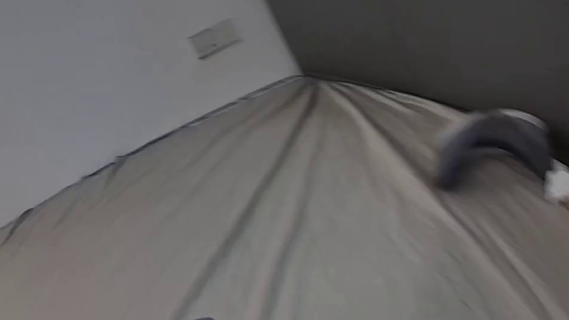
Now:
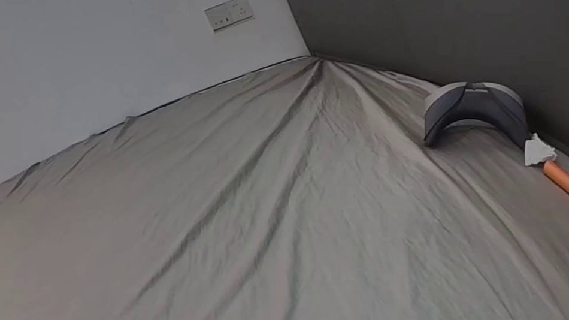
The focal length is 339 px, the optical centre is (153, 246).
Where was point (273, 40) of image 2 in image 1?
[262, 63]
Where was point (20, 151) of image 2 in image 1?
[12, 197]
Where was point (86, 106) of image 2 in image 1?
[75, 148]
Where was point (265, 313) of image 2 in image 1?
out of view
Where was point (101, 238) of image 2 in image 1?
[91, 309]
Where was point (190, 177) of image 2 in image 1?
[181, 234]
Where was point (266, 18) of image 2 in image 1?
[252, 41]
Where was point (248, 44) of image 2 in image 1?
[235, 69]
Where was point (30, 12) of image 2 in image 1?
[10, 54]
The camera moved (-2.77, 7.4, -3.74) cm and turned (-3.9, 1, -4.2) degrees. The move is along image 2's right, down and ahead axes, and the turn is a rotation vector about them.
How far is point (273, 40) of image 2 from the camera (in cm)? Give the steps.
Same point in image 1: (262, 63)
Lens distortion: too large to triangulate
Depth ~ 114.4 cm
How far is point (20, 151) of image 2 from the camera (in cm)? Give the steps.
Same point in image 1: (12, 197)
Lens distortion: too large to triangulate
Depth ~ 148.0 cm
